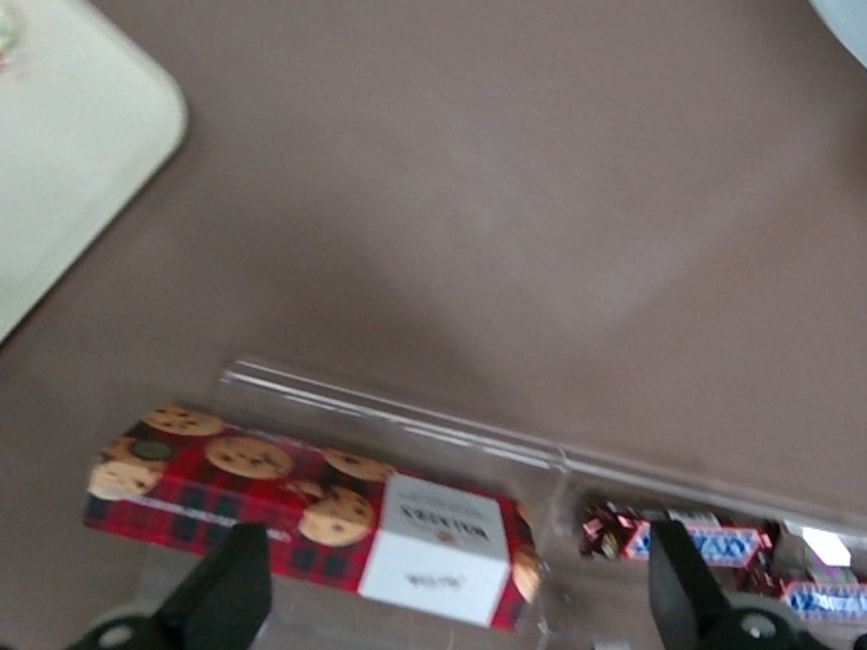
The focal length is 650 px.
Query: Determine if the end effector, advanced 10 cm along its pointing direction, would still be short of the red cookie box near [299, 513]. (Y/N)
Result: Y.
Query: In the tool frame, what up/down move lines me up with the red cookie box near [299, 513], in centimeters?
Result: Down by 7.7 cm.
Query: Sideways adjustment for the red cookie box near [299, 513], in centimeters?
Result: Left by 9.8 cm.
